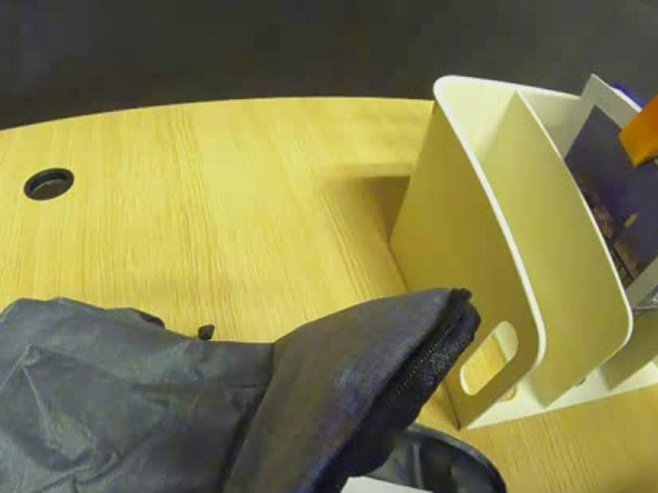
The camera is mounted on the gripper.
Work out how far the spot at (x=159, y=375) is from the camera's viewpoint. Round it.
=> 32 centimeters
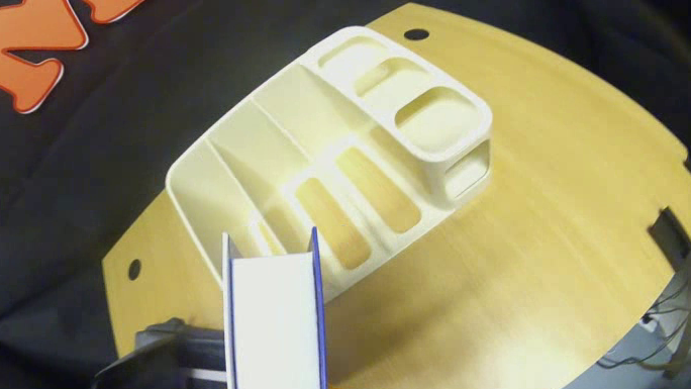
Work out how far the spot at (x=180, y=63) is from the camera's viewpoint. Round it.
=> 48 centimeters
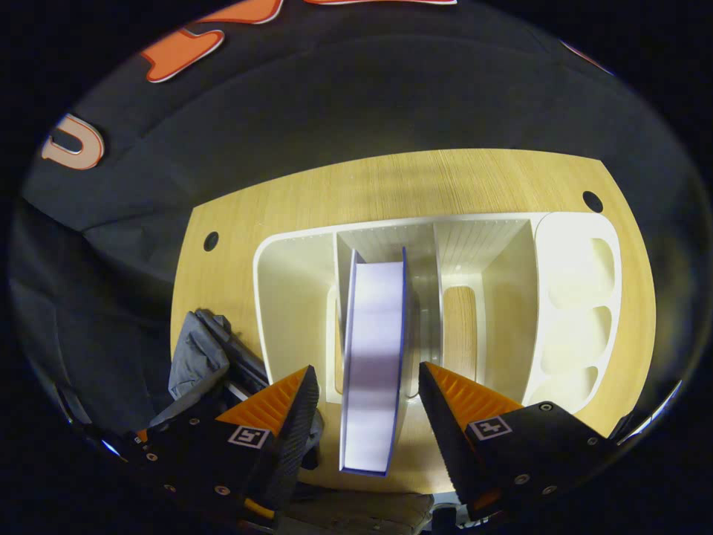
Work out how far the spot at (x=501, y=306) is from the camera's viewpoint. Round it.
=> 24 centimeters
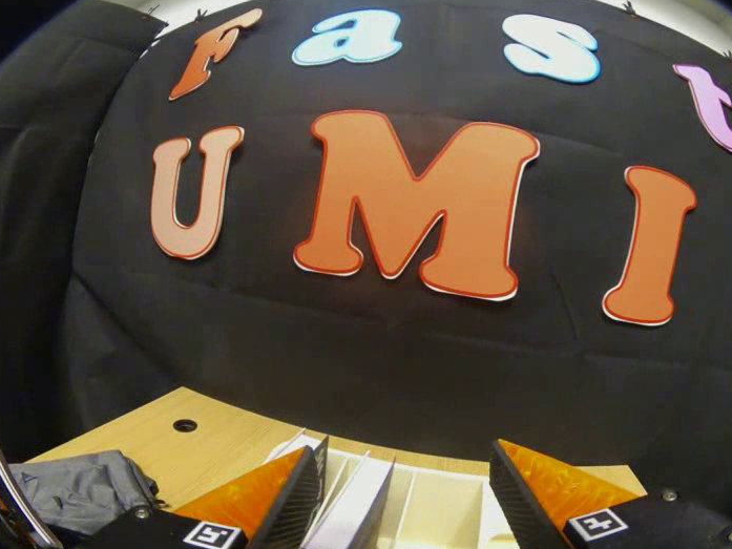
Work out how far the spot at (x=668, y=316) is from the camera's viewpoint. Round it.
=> 38 centimeters
